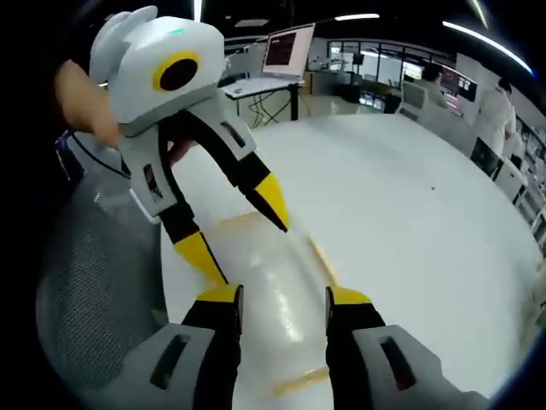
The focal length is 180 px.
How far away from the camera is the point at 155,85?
6.1cm

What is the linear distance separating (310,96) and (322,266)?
195.61 inches

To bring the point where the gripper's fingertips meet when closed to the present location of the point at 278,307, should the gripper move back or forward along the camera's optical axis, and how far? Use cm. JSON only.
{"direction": "forward", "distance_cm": 6.7}

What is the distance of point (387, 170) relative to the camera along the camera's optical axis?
38.5 centimetres

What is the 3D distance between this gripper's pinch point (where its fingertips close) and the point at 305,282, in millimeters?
100

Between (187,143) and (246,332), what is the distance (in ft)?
0.69

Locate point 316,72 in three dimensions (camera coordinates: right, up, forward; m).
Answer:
(0.931, 3.519, 3.663)

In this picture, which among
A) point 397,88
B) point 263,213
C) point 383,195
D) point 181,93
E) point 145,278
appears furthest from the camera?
point 397,88

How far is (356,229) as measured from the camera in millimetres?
271

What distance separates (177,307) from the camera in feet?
0.62

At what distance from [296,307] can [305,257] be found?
7.1 cm

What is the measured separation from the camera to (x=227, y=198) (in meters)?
0.33

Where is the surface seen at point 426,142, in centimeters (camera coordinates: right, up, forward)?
(62.6, 28.0, 54.5)

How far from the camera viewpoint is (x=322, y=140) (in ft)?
1.62

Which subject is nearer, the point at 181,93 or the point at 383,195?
the point at 181,93

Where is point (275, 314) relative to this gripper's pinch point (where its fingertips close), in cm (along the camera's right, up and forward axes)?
(-1.7, -7.1, 6.1)

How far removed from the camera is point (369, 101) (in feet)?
11.67

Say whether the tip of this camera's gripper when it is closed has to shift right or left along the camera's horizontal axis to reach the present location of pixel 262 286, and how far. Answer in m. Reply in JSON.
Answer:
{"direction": "left", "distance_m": 0.034}

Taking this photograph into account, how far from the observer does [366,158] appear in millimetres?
422

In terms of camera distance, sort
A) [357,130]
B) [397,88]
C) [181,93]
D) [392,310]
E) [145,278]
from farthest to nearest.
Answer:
[397,88]
[357,130]
[145,278]
[392,310]
[181,93]

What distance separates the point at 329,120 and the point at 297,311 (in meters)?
0.67

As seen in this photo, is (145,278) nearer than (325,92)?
Yes

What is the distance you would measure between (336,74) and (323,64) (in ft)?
1.57

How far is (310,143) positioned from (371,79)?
4975 millimetres

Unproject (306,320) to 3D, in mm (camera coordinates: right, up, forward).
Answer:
(31, -132, 181)

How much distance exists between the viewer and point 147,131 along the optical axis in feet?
0.30

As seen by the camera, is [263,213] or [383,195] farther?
[383,195]
